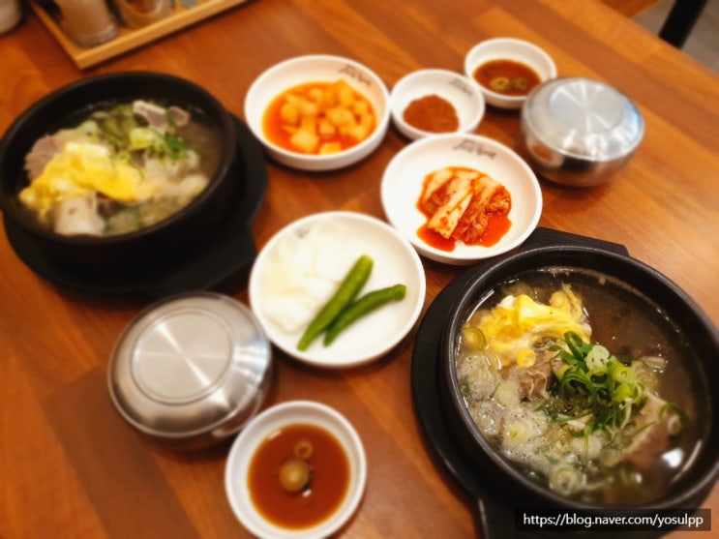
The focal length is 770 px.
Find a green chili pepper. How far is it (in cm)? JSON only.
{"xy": [338, 301], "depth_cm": 53.0}
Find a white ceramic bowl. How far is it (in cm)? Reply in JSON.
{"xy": [334, 261], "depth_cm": 55.4}
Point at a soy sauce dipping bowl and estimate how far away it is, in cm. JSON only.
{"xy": [512, 54], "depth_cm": 69.2}
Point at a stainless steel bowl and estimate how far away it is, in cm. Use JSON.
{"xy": [191, 370], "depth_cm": 46.4}
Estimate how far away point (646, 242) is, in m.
0.580
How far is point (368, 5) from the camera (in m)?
0.729
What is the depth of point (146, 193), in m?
0.559
